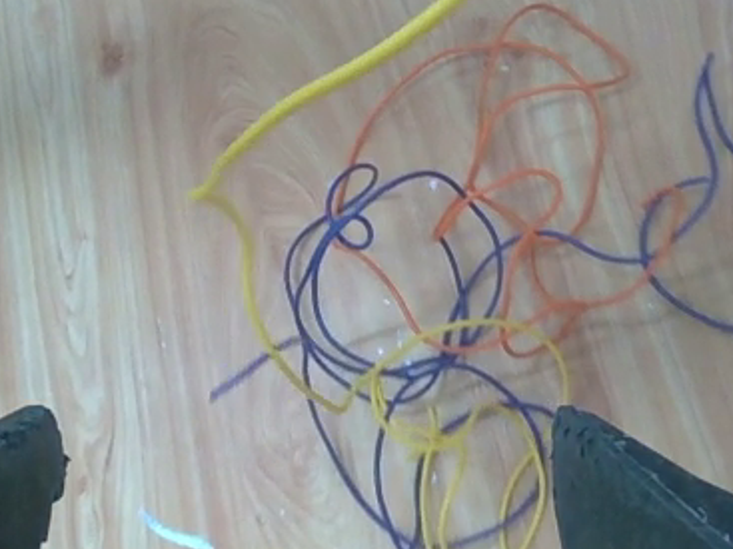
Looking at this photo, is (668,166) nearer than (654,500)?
No

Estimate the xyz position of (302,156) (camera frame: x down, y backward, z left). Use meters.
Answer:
(-0.046, -0.342, 0.025)

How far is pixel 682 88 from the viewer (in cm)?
30.8

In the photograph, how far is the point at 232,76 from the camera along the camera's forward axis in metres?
0.362

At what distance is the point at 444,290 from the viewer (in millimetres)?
310

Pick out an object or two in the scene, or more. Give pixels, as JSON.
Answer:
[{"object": "cables", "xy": [432, 380]}]

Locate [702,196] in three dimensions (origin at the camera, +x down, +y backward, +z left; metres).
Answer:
(-0.026, -0.295, -0.113)

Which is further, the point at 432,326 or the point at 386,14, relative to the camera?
the point at 386,14

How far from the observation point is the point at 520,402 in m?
0.291

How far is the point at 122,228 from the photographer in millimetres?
356

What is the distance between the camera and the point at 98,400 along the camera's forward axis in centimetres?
33.5

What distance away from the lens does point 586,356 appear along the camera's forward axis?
290 millimetres

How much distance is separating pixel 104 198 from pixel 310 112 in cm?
9.6

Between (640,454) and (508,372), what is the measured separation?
0.179 metres

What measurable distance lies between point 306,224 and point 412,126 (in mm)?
55

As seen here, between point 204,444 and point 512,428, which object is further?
point 204,444

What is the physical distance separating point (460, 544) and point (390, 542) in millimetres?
24

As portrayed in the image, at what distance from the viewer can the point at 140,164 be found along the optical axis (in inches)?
14.25
